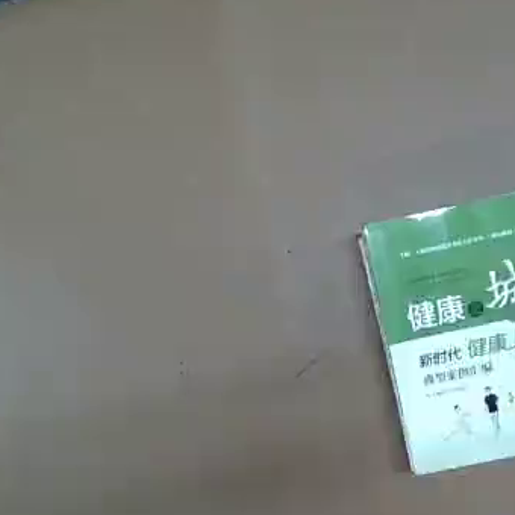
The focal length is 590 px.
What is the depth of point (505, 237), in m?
0.536
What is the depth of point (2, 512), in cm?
59.7
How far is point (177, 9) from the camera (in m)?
0.572
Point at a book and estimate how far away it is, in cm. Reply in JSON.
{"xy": [467, 280], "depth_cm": 54.0}
